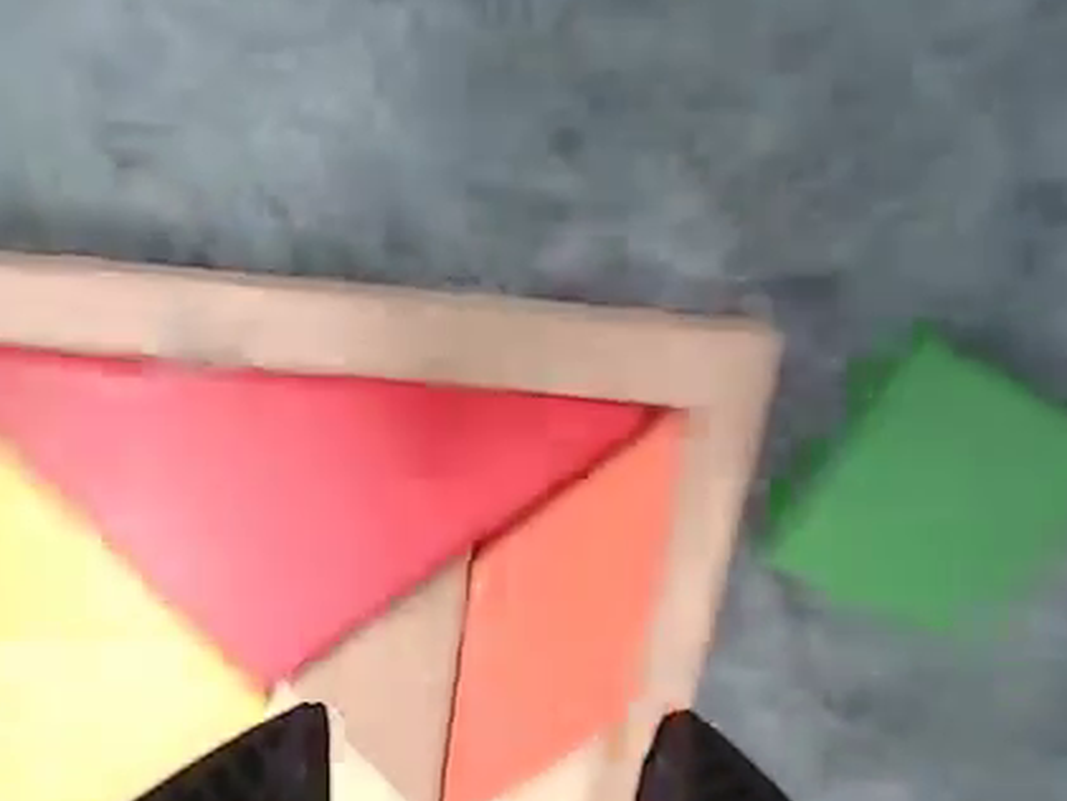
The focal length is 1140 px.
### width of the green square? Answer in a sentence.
The green square is approximately 1.4 inches in width.

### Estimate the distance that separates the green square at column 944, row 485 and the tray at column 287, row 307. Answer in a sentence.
Taking depth into account, the green square and the tray are 3.4 inches apart.

